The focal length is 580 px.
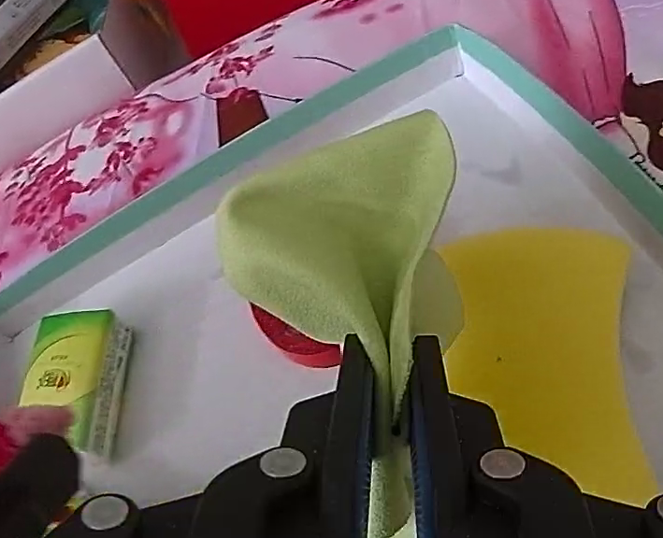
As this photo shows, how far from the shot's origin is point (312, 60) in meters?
0.314

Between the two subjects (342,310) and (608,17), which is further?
(608,17)

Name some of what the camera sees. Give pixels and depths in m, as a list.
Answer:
- flat yellow sponge (538, 346): 0.163 m
- soft lime-green cloth (346, 233): 0.127 m

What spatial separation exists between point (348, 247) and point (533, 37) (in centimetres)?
20.5

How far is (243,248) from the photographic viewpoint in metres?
0.125

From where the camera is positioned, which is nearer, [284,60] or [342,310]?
[342,310]

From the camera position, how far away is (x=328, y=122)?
0.267 meters

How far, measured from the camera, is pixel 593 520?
2.72 inches

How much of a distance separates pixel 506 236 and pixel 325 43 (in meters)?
0.190

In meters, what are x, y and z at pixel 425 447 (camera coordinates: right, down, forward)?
(0.014, 0.028, 0.084)

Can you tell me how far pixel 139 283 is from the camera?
0.273 metres

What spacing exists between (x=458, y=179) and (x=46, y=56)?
0.391 meters

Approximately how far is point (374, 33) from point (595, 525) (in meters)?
0.294

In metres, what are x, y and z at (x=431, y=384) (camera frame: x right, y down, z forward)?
(0.017, 0.021, 0.099)

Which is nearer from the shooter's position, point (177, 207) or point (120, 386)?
point (120, 386)

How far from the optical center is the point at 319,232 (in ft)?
0.413

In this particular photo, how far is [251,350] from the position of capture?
0.767ft

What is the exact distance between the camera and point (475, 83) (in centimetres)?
26.3
